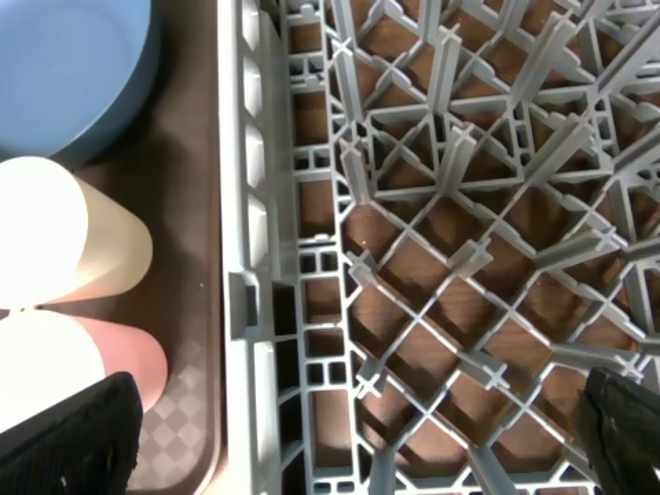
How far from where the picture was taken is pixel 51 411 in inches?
3.05

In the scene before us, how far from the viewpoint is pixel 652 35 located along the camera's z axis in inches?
8.48

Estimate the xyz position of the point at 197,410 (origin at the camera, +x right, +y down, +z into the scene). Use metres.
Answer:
(-0.083, 0.102, 0.284)

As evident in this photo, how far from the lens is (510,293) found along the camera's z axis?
10.69 inches

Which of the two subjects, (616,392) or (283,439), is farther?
(283,439)

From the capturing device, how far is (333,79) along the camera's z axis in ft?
0.989

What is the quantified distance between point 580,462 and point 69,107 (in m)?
0.407

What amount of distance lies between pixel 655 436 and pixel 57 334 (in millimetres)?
237

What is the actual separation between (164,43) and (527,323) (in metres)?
0.318

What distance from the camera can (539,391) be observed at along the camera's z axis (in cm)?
26.1

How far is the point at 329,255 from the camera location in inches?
11.08

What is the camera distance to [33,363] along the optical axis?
21.7 centimetres

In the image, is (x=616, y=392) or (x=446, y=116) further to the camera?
(x=446, y=116)

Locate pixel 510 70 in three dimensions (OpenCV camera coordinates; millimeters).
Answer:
(122, -119, 293)

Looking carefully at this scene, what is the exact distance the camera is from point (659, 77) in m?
0.266

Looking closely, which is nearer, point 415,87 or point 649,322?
point 649,322

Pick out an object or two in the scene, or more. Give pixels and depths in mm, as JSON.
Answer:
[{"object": "plate", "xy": [28, 69], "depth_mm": 343}, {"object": "pale cup", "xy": [41, 234], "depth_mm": 226}, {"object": "pink cup", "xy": [41, 385], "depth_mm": 215}, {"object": "rack lattice", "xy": [494, 206], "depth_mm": 276}, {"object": "tray strip", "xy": [193, 277], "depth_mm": 300}]

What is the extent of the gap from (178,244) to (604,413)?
0.275 m
